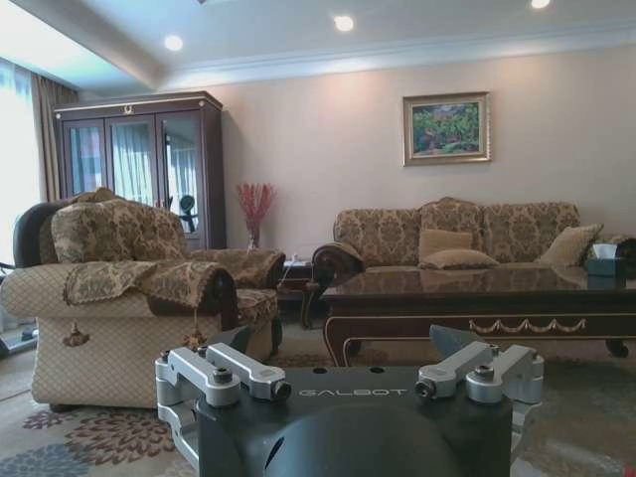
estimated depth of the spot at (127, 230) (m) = 2.04
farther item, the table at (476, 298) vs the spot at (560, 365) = spot at (560, 365)
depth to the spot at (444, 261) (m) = 2.89
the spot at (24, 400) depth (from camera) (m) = 1.95
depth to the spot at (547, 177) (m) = 3.66
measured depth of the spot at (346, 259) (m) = 3.01
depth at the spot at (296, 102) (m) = 3.99
